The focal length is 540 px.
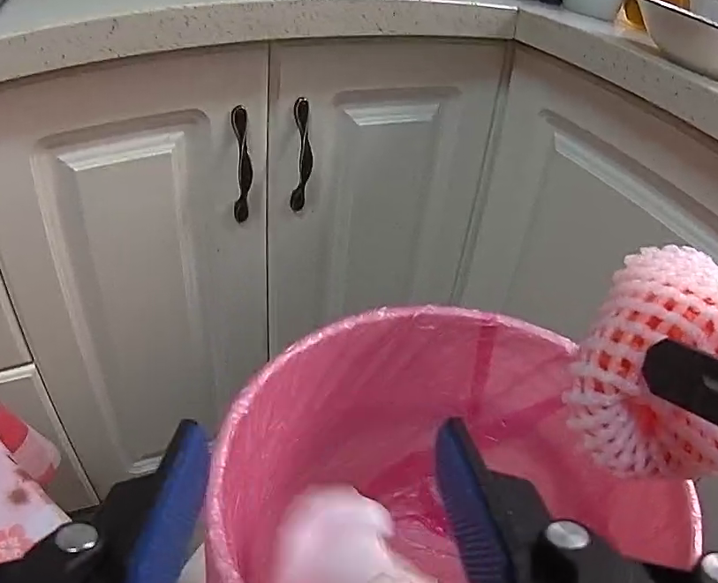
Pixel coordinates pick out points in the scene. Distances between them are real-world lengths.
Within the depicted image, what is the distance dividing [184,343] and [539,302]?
1.474 feet

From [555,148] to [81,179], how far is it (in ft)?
1.655

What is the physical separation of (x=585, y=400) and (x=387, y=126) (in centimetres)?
46.5

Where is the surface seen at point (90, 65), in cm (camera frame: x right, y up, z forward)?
(-22.4, 19.4, 39.3)

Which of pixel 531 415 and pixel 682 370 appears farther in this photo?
pixel 531 415

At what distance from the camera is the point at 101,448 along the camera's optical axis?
26.70 inches

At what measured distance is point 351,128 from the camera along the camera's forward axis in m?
0.567

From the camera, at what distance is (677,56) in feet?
1.353

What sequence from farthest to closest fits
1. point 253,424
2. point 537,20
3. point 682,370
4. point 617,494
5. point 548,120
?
point 548,120, point 537,20, point 617,494, point 253,424, point 682,370

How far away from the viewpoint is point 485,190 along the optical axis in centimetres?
70.9

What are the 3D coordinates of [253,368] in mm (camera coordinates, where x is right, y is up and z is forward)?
(-142, -104, 726)

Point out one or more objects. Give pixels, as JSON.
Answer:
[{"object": "crumpled white tissue wad", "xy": [379, 579]}, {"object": "pink-lined trash bin", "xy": [238, 557]}]

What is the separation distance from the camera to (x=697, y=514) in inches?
8.23

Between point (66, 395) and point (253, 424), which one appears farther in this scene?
point (66, 395)

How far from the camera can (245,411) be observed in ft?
0.799

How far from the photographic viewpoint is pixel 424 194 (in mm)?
676

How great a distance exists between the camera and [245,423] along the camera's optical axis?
24.5cm

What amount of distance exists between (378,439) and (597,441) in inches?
7.99
